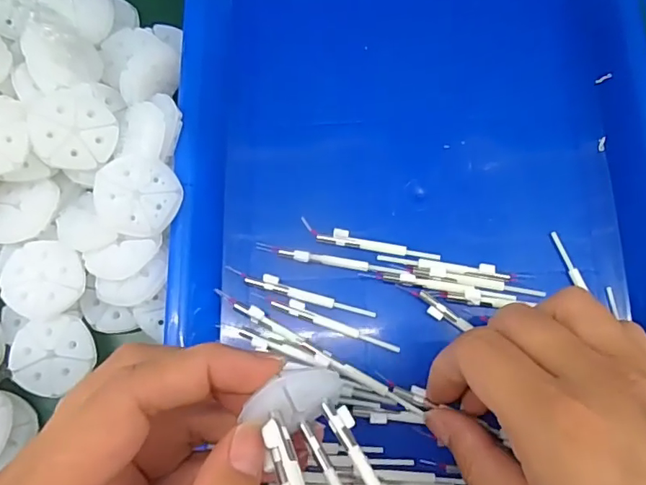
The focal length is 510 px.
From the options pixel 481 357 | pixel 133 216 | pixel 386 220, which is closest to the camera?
pixel 481 357

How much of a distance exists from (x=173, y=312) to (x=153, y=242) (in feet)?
0.117

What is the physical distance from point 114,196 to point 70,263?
0.134ft

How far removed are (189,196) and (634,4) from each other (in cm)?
25.9

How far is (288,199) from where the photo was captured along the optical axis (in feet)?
0.920

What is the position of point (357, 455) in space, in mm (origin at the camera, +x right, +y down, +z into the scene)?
(13, 76, 182)

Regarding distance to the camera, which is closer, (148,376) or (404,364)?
(148,376)

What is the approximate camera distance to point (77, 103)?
262 mm

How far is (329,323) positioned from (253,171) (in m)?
0.094

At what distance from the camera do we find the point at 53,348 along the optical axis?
0.260 metres

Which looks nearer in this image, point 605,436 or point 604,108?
point 605,436

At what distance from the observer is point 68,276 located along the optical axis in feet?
0.845

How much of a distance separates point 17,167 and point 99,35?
94 millimetres

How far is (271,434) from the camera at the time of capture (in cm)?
17.2

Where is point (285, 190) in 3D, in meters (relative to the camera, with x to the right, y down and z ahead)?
(-0.020, -0.028, 0.282)

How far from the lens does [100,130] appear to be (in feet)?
0.877

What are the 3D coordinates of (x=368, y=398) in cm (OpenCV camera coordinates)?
(2.3, 7.6, 24.9)

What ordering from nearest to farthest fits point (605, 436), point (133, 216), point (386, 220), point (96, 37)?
point (605, 436), point (133, 216), point (386, 220), point (96, 37)

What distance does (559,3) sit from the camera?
0.966 feet

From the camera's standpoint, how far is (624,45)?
0.868 feet

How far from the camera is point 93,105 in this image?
10.46 inches

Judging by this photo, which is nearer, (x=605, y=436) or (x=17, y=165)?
(x=605, y=436)

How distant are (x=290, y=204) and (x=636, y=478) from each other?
195mm
